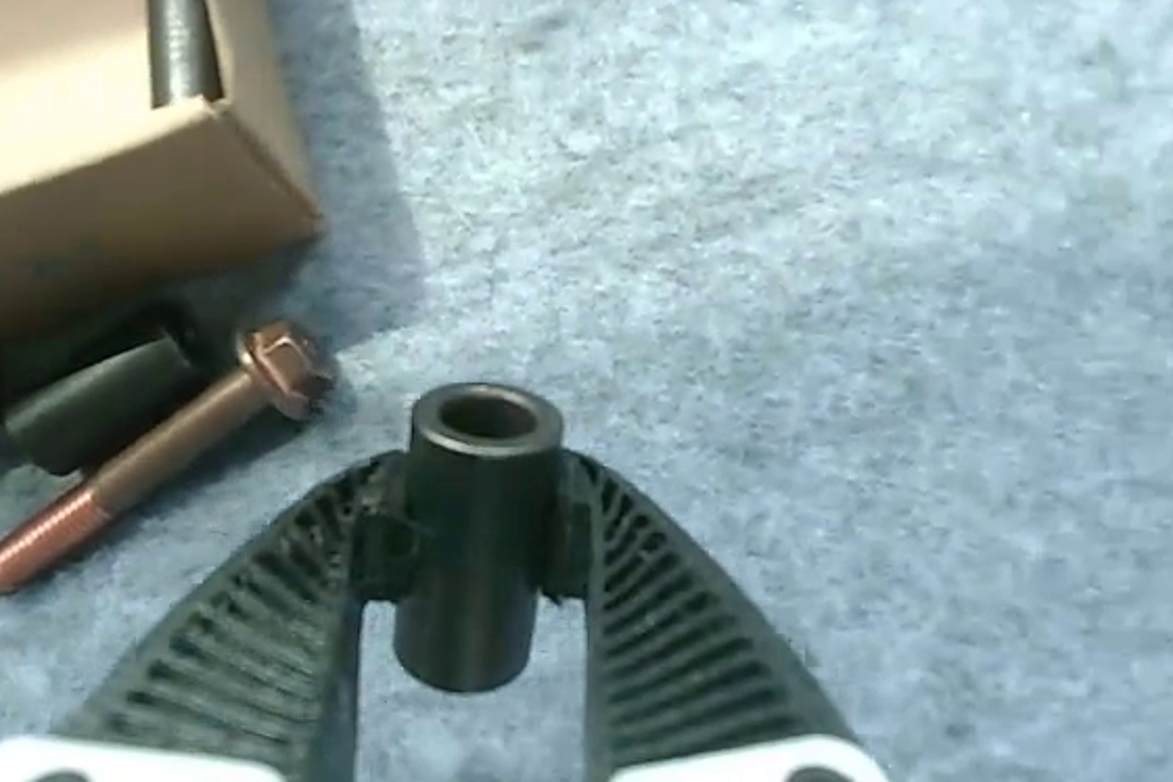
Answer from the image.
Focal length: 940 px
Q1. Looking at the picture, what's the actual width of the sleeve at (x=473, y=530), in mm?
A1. around 16 millimetres

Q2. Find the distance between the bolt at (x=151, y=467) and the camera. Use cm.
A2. around 17.4 centimetres

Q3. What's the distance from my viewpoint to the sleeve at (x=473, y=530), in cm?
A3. around 10.7 centimetres

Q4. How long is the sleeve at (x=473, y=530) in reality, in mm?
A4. around 37 millimetres

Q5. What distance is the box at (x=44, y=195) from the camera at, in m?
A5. around 0.148 metres

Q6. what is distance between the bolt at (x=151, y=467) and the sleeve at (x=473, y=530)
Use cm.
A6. around 9.2 centimetres

